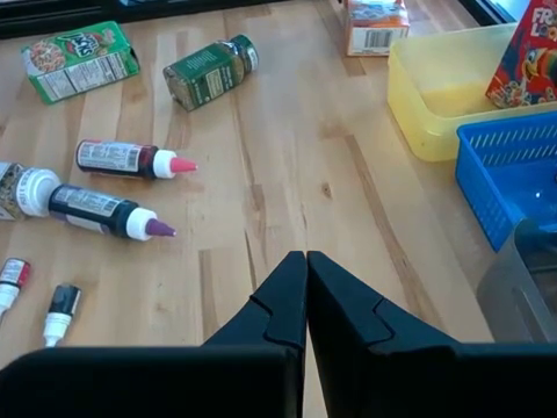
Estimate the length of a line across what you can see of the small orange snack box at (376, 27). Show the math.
Actual size ≈ 7.4 cm
Opposite edges: (346, 27), (407, 27)
Size in the image = 407 - 346 = 61 px
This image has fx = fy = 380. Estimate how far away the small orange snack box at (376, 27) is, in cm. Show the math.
Distance from the camera = focal length · actual size / size in the image = 380 · 7.4 / 61 = 46.1 cm
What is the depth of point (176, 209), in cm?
36.5
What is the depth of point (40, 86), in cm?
44.2
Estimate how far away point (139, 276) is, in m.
0.326
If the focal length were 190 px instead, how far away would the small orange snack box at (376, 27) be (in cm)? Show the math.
Distance from the camera = focal length · actual size / size in the image = 190 · 7.4 / 61 = 23.0 cm
